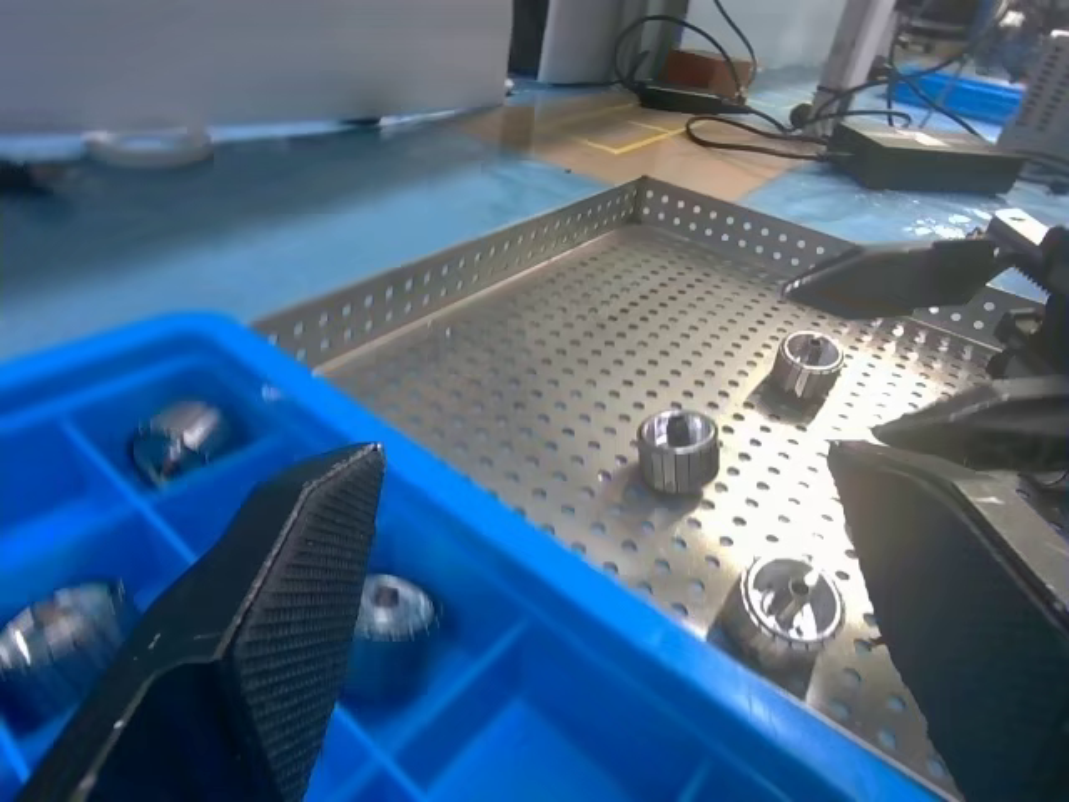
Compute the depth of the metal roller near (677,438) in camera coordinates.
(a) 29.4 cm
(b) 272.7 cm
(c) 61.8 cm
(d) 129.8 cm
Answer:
(a) 29.4 cm
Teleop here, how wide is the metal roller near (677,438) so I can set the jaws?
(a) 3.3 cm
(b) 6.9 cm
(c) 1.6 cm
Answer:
(a) 3.3 cm
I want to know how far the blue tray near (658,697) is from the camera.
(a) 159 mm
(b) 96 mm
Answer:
(a) 159 mm
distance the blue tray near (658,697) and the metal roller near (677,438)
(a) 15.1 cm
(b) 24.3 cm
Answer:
(a) 15.1 cm
